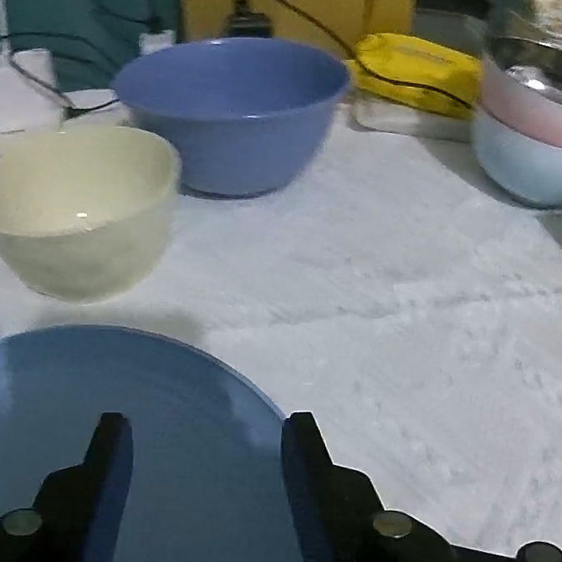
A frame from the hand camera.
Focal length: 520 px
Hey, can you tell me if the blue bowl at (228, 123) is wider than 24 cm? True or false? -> false
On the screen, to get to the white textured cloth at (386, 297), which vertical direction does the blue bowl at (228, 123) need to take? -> down
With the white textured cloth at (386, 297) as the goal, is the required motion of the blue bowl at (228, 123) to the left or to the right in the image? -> right
